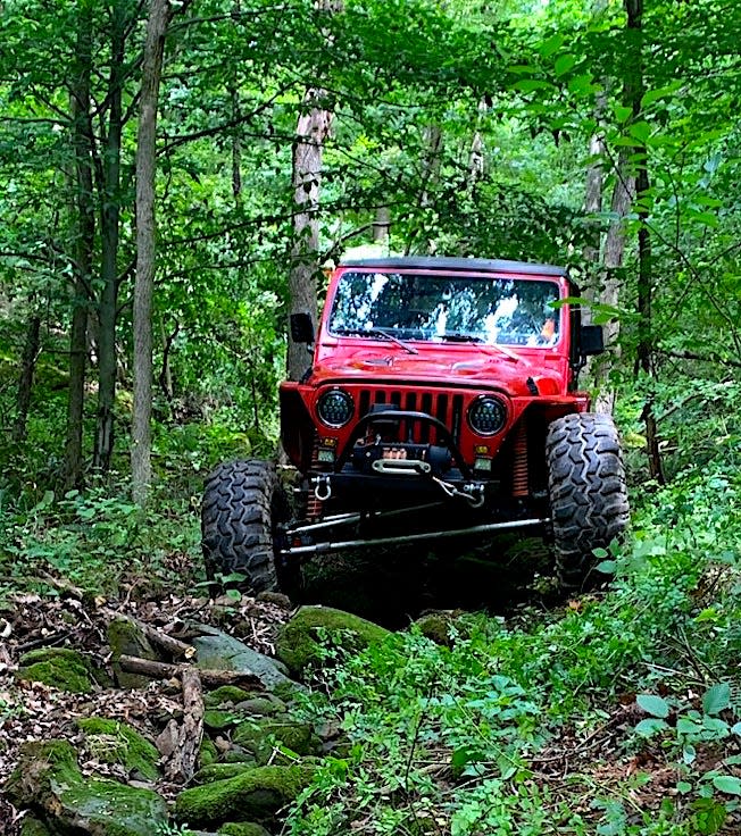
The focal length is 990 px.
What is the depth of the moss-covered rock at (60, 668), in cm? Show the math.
Endpoints: (19, 663), (95, 683)
Physical span ≈ 32.3 cm
Apparent span = √((95 − 19)² + (683 − 663)²) = 79 px
Distance from the camera = focal length × physical span / apparent span = 990 × 32.3 / 79 = 404.8 cm
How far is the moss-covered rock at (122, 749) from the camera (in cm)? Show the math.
Endpoints: (76, 725), (158, 763)
Physical span ≈ 31.9 cm
Apparent span = √((158 − 76)² + (763 − 725)²) = 90 px
Distance from the camera = focal length × physical span / apparent span = 990 × 31.9 / 90 = 350.9 cm
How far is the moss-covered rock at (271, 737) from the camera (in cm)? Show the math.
Endpoints: (232, 743), (314, 736)
Physical span ≈ 30.7 cm
Apparent span = √((314 − 232)² + (743 − 736)²) = 82 px
Distance from the camera = focal length × physical span / apparent span = 990 × 30.7 / 82 = 370.6 cm
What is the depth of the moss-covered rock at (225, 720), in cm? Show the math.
Endpoints: (204, 720), (241, 720)
Physical span ≈ 14.4 cm
Apparent span = 241 − 204 = 37 px
Distance from the camera = focal length × physical span / apparent span = 990 × 14.4 / 37 = 385.3 cm
